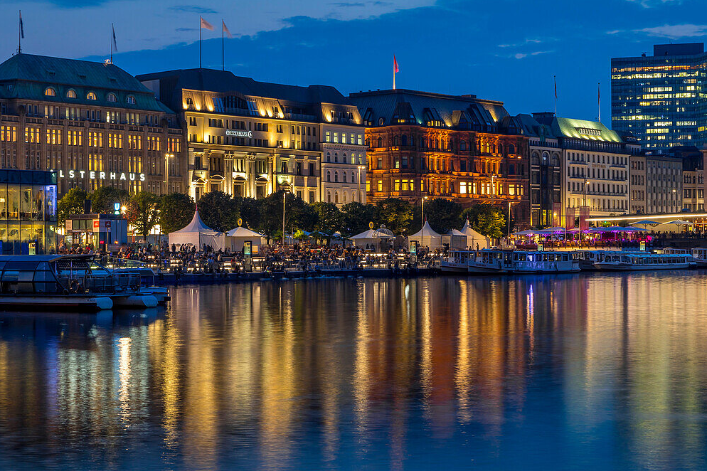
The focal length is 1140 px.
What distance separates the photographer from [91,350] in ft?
166

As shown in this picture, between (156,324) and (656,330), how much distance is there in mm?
27399

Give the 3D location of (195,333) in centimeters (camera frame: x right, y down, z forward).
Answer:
(-807, 501, 5854)

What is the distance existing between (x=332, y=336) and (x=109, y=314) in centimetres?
1913

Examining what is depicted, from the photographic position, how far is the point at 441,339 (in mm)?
55955

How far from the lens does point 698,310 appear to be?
250 ft

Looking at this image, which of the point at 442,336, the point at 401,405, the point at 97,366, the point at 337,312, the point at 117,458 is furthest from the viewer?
the point at 337,312

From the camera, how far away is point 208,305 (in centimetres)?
7872

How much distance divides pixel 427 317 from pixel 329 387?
97.9 feet

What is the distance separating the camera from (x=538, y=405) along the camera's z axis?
3562 centimetres

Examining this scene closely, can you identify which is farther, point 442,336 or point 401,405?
point 442,336

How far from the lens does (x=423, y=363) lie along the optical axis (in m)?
45.7

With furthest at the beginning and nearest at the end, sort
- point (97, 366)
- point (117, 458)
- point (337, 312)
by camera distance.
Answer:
point (337, 312)
point (97, 366)
point (117, 458)

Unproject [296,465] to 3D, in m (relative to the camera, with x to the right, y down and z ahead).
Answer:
(-1.37, 5.59, 27.74)

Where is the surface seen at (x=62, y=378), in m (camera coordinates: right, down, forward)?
(-10.65, 5.26, 41.97)

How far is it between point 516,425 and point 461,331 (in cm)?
2717

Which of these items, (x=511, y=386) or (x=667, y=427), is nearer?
(x=667, y=427)

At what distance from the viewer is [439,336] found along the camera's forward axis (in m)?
57.4

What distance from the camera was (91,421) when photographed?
3331cm

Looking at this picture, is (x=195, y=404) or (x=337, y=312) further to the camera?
(x=337, y=312)

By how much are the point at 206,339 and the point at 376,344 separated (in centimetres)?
853

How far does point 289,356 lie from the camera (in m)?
48.3

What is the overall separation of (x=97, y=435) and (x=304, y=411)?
21.3ft
